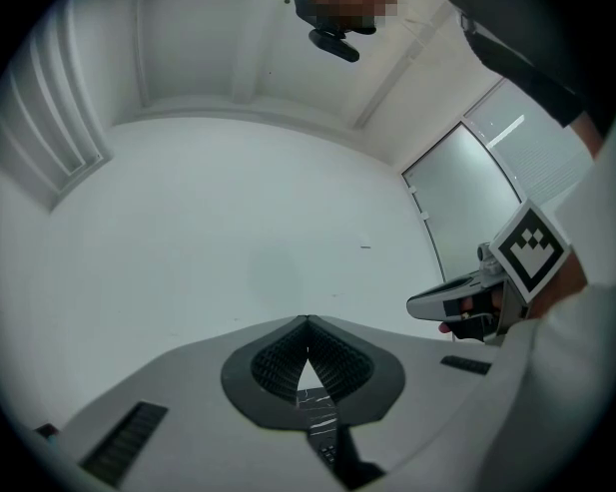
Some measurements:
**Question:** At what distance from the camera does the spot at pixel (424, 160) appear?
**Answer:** Around 49.6 in

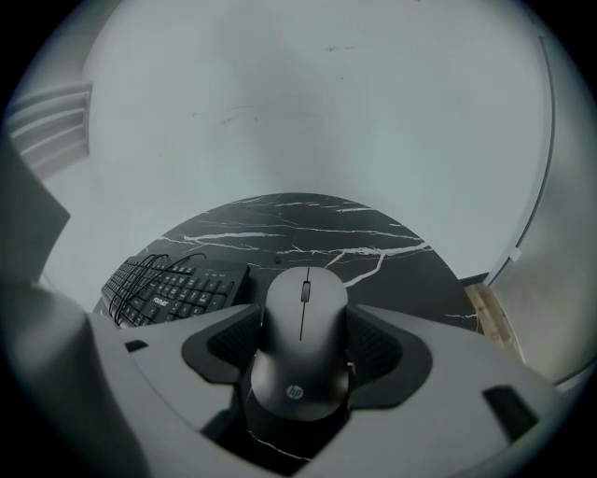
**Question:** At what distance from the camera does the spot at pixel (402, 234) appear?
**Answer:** Around 8.1 in

